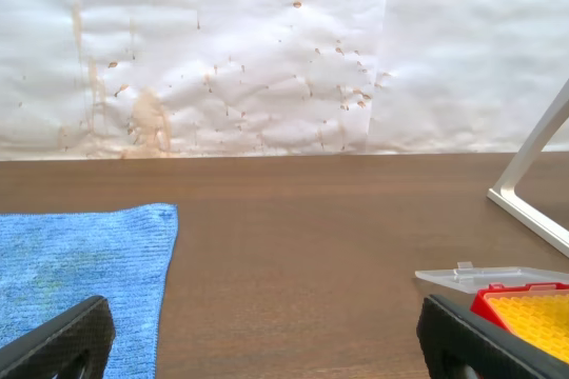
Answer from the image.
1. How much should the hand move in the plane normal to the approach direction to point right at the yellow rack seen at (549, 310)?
20.6 centimetres to the right; 11.5 centimetres down.
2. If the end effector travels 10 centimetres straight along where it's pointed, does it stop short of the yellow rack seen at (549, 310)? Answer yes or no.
Yes.
